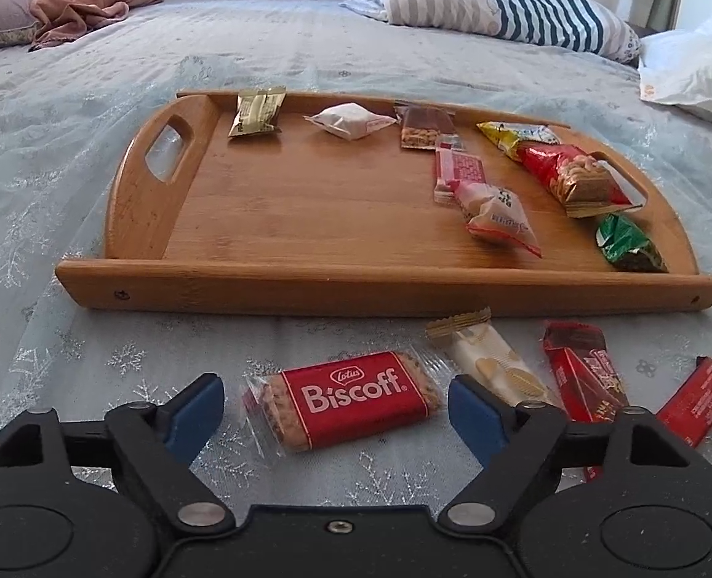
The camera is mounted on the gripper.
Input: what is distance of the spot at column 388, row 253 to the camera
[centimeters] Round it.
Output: ~23 cm
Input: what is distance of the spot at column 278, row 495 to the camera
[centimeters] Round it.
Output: ~13 cm
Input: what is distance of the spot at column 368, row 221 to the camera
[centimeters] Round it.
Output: ~25 cm
